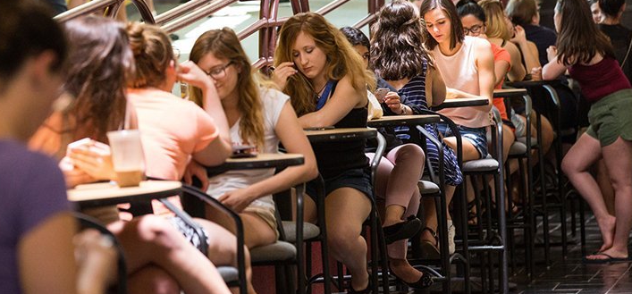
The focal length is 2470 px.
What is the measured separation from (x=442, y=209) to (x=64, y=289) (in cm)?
670

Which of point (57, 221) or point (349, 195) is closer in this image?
point (57, 221)

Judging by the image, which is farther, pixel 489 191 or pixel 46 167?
pixel 489 191

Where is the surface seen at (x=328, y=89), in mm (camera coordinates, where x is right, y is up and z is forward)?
(51, 231, 9985)

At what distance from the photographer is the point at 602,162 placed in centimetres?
1637

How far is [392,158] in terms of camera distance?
11056mm

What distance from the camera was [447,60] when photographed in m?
13.7

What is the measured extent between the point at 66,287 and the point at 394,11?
773 centimetres

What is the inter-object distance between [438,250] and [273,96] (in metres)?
3.15

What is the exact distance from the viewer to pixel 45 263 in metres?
4.26

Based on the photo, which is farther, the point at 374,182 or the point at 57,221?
the point at 374,182

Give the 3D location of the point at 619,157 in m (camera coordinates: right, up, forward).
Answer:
(1.90, -0.07, 15.54)

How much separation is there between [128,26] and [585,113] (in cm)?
1033

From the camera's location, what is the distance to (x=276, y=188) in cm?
837

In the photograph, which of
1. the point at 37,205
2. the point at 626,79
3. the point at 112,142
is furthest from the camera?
the point at 626,79

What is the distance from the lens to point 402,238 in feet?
35.0

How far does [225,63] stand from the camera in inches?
338

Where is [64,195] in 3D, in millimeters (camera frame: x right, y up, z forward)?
(-437, -84, 4307)

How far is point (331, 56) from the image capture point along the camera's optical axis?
1004 centimetres

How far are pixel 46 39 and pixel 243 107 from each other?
4390mm

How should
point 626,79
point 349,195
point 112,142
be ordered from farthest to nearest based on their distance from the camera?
point 626,79, point 349,195, point 112,142

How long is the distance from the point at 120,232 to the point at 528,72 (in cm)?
1065

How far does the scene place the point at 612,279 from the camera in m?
14.1
